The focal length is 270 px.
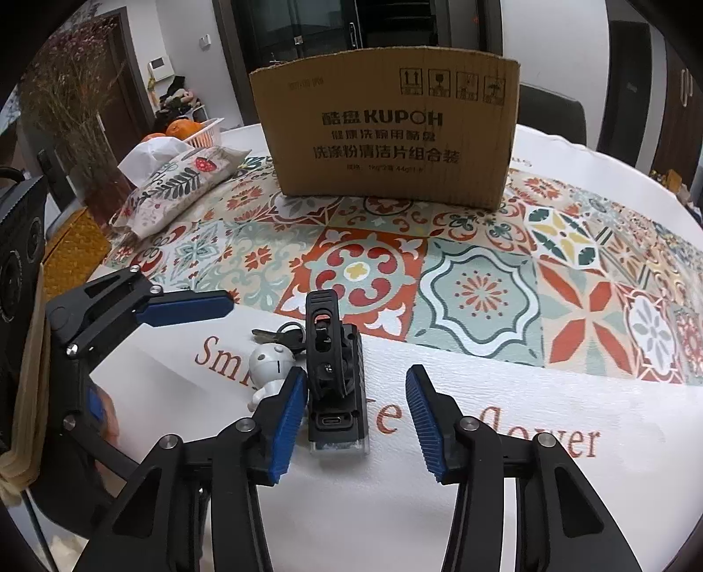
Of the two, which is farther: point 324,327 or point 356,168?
point 356,168

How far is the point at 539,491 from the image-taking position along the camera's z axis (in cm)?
4.6

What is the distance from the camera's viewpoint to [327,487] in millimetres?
112

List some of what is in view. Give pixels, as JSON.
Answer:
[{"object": "white worktop", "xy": [505, 484]}]

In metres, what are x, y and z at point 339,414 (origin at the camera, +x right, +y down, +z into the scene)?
(-0.007, 0.050, 0.115)

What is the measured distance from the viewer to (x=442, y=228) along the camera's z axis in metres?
0.22

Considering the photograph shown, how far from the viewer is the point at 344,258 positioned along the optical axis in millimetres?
209

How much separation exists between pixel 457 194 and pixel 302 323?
18.0 cm

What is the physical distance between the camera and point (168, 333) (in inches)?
7.29

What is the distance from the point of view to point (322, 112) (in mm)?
189

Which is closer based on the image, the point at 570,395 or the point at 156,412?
the point at 570,395

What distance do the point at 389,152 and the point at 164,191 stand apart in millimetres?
297

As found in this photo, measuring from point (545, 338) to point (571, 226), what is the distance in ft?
0.52

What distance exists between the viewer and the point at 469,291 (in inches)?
6.87

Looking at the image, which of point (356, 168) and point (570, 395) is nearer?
point (570, 395)

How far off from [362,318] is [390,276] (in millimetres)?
40

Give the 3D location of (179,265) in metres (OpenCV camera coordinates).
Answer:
(-0.184, -0.039, 0.239)

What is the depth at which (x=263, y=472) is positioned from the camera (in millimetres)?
60
